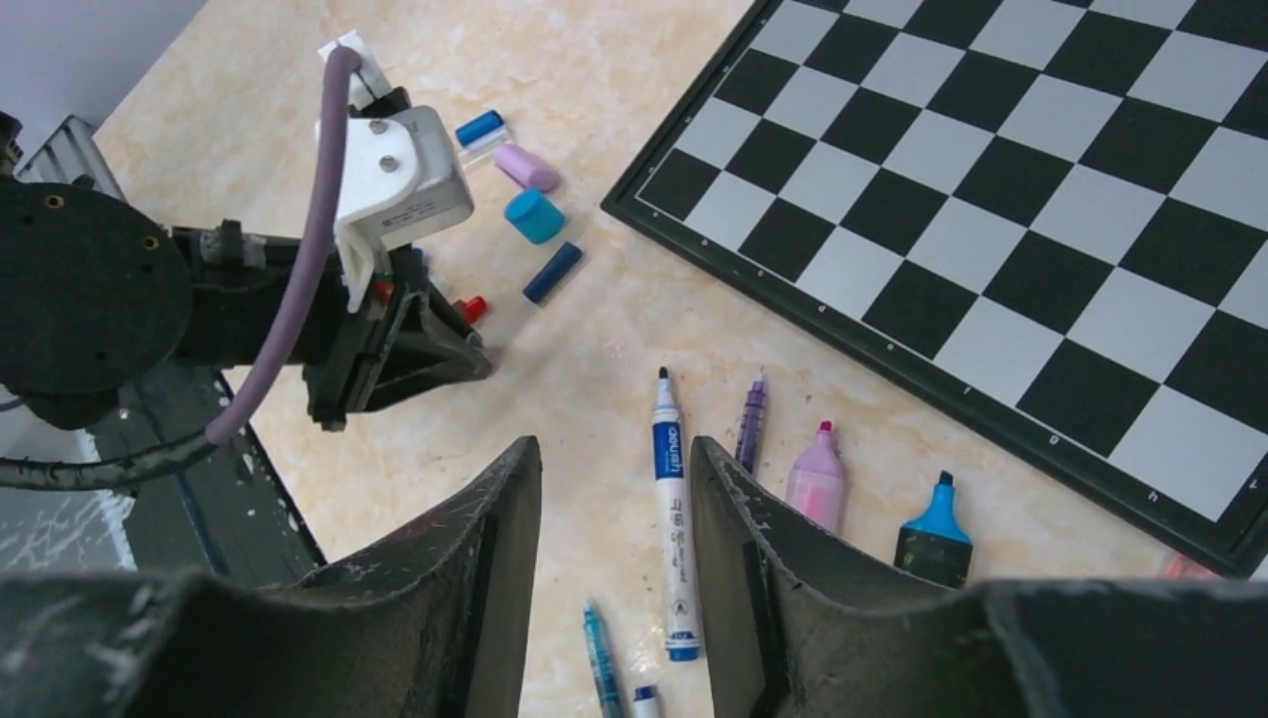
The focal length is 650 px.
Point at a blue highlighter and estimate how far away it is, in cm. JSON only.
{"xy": [936, 539], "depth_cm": 25.7}
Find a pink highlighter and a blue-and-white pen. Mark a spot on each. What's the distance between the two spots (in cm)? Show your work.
Pink highlighter: pixel (814, 471), depth ≈ 28.5 cm
Blue-and-white pen: pixel (675, 524), depth ≈ 30.1 cm
Gap in the image plane ≈ 6.6 cm
Depth gap = 30.1 − 28.5 = 1.6 cm
Distance = √(gap in the image plane² + depth gap²) = √(6.6² + 1.6²) = 6.8 cm
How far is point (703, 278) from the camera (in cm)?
35.0
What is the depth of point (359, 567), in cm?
7.7
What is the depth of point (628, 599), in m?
0.312
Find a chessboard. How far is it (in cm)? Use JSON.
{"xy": [1047, 195], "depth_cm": 27.6}
